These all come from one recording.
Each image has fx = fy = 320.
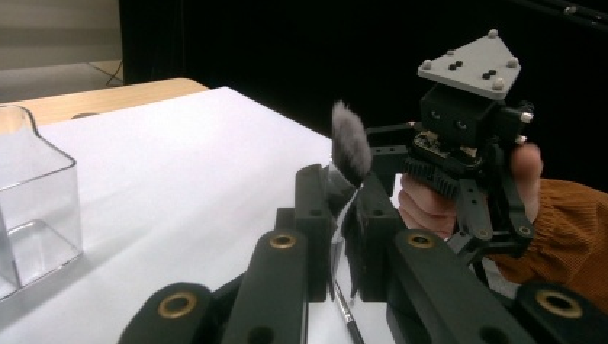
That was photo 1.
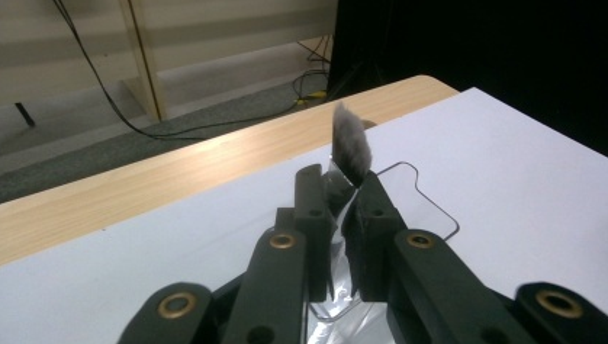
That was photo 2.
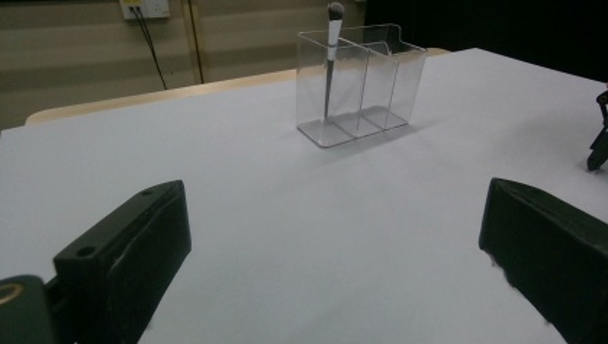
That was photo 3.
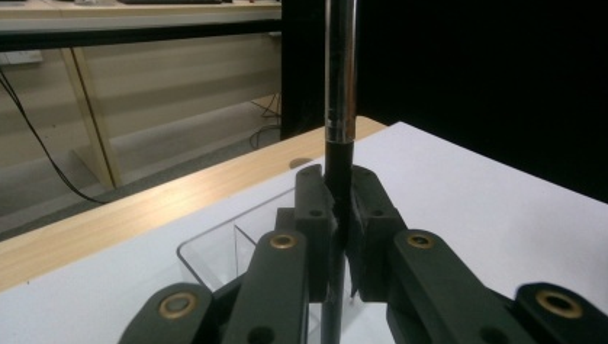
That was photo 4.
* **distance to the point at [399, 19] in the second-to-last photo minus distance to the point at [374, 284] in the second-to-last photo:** 1.245 m
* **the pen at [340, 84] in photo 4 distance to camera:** 0.081 m
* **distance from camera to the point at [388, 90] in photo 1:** 0.995 m
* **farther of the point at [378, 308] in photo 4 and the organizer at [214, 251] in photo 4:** The point at [378, 308] in photo 4
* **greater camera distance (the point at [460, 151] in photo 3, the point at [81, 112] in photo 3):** The point at [81, 112] in photo 3
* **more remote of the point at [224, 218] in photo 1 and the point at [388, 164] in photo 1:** The point at [224, 218] in photo 1
